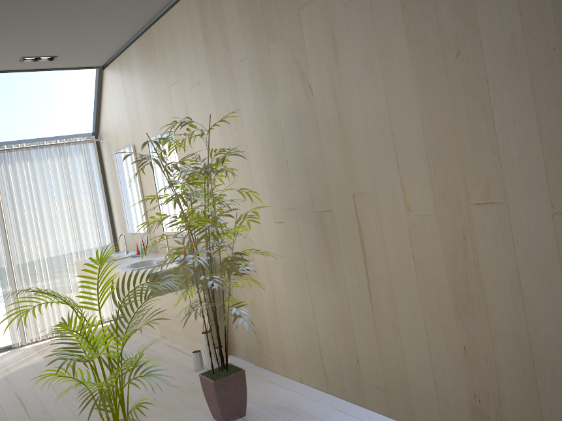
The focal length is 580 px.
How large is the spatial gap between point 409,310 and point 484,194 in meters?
0.75

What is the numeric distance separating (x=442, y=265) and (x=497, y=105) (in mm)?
745

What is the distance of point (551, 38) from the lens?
1.88 m

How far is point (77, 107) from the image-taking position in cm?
1592

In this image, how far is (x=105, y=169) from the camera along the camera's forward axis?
664 cm

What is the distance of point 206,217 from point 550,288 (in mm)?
1891

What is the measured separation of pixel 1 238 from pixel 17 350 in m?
1.16

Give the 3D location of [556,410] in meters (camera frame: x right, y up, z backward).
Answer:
(1.02, -0.74, -2.15)

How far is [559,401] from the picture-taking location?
7.01 feet

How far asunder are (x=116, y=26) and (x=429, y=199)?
3334 millimetres

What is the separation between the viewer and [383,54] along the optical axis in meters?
2.56

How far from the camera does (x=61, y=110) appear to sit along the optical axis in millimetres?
15789

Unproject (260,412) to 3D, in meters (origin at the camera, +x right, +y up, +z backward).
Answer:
(-0.12, -1.16, -3.38)

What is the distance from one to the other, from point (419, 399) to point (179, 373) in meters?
2.12

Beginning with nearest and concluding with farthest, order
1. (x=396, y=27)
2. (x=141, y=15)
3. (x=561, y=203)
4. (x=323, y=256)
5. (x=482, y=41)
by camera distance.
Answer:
(x=561, y=203) < (x=482, y=41) < (x=396, y=27) < (x=323, y=256) < (x=141, y=15)

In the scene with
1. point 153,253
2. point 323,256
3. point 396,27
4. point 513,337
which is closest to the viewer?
point 513,337

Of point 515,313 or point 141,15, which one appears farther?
point 141,15

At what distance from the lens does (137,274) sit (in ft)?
10.2

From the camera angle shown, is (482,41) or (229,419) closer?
(482,41)

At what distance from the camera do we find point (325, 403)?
131 inches

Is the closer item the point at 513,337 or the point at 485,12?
the point at 485,12

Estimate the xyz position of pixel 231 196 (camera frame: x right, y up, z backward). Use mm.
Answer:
(-349, 100, -4082)

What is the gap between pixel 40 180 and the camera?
6.24 meters
